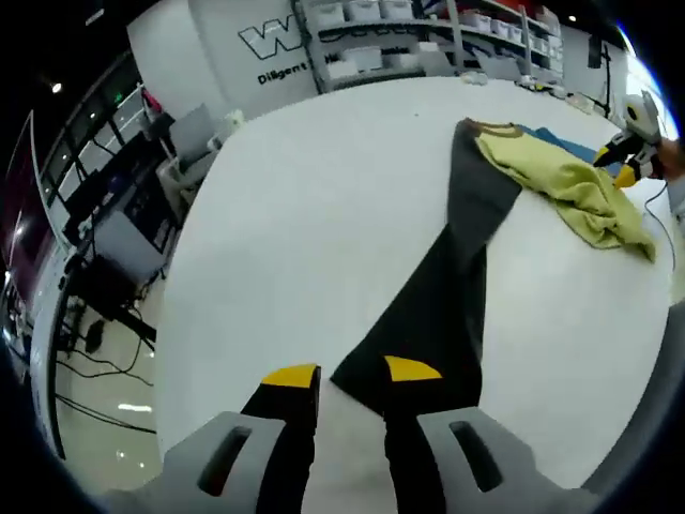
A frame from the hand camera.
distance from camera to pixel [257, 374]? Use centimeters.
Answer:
14.5 centimetres
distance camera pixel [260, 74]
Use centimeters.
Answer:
168.8 centimetres
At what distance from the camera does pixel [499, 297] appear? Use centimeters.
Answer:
14.3 centimetres
